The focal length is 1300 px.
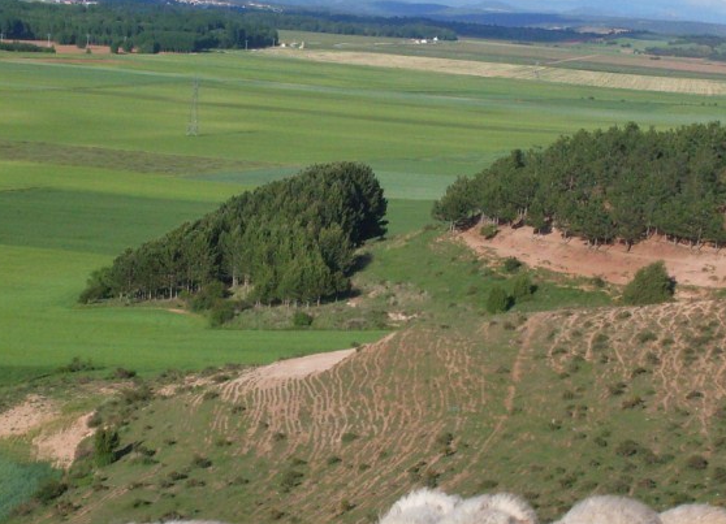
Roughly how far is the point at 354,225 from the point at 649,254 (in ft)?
63.0

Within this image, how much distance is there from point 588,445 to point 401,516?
1640 cm

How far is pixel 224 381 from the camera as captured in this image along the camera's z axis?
4142 centimetres

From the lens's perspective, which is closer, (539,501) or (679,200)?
(539,501)

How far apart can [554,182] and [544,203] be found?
80.8 inches

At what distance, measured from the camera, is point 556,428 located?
31.1 metres

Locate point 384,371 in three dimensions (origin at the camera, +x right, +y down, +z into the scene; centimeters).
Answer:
(62, 315, 3743)

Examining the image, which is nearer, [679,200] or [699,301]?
[699,301]

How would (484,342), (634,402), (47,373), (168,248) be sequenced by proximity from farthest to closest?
1. (168,248)
2. (47,373)
3. (484,342)
4. (634,402)

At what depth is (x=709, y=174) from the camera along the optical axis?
231 ft

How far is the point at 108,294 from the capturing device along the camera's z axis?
6356 cm

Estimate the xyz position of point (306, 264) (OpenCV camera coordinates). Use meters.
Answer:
(-2.85, 0.14, 65.67)

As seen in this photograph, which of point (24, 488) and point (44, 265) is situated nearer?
point (24, 488)

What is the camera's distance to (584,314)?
3868 centimetres

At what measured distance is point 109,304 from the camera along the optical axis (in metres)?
62.0

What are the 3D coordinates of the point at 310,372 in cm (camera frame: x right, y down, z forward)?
(-160, 336, 3942)

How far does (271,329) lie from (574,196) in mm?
21544

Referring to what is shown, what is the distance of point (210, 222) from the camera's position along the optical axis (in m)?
69.5

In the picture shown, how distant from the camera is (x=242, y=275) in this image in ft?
220

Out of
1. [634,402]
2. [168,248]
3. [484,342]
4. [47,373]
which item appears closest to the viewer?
[634,402]

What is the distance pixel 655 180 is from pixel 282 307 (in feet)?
71.8

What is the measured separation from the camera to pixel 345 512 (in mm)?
28342

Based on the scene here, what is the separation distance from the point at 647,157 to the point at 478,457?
1846 inches
